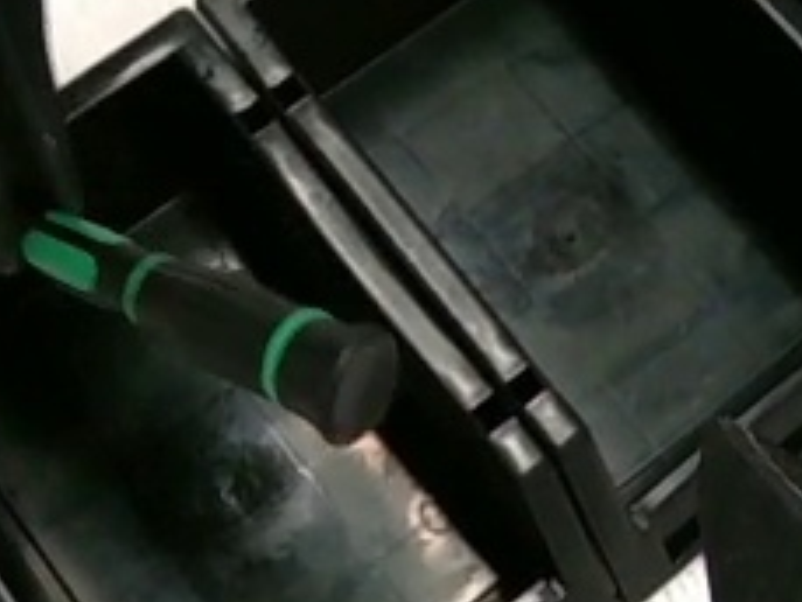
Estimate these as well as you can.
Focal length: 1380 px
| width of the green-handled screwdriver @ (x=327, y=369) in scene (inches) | 0.6 |
